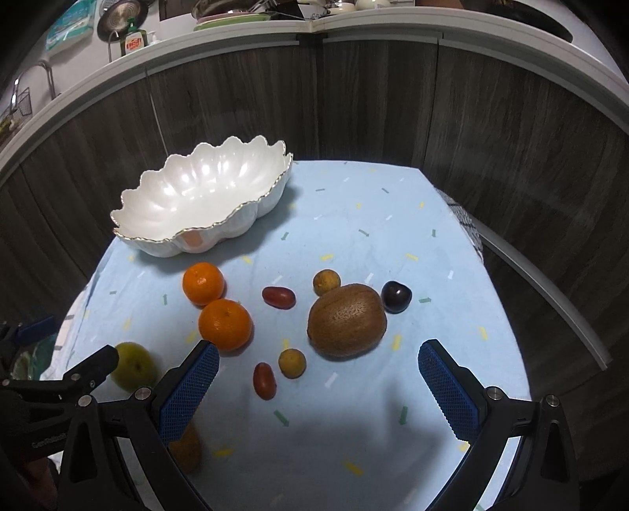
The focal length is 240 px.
Measured from the camera, the closer of the spot at pixel x=156, y=103 and the brown kiwi-like fruit @ x=347, y=320 is the brown kiwi-like fruit @ x=347, y=320.
The camera's distance to the dark plum @ x=396, y=297 comes out to 8 inches.
From the look of it, the spot at pixel x=120, y=333 is 8 inches from the camera.
The camera's distance to the spot at pixel x=206, y=180 comes out to 15 inches.
The real-world distance between the spot at pixel x=195, y=433 and the brown kiwi-like fruit @ x=347, y=320 is approximately 6 inches.
Measured from the camera, the spot at pixel x=195, y=433 is 6 inches away.
The camera sees the spot at pixel x=453, y=380 at a depth of 3 inches.
